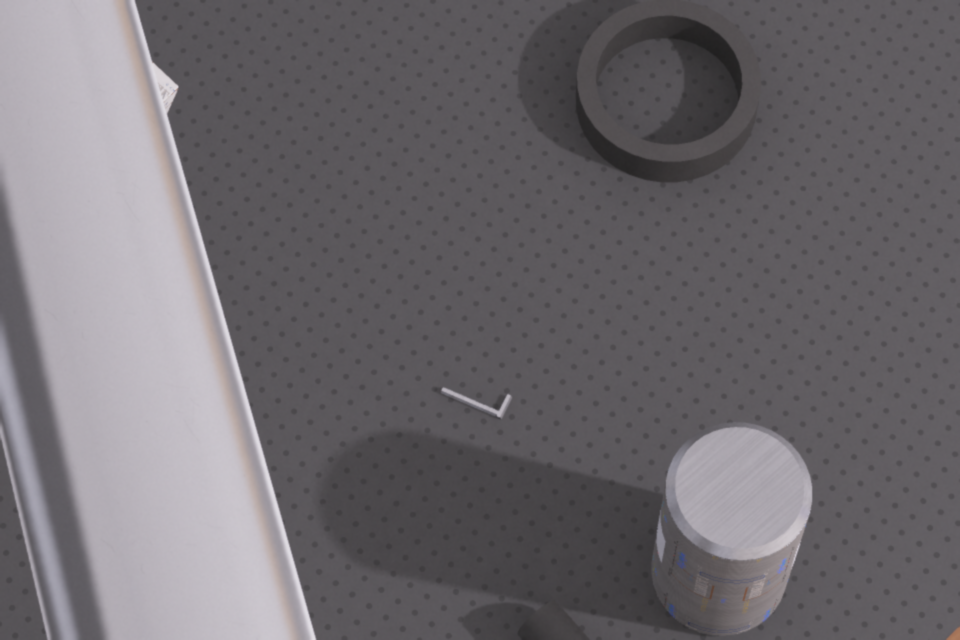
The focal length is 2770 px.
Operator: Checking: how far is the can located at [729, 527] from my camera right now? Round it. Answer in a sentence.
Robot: The can located at [729, 527] sits about 1.2 m away.
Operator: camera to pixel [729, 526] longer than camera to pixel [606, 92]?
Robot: No
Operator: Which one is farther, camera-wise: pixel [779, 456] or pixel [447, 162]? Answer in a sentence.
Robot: Pixel [447, 162] is further.
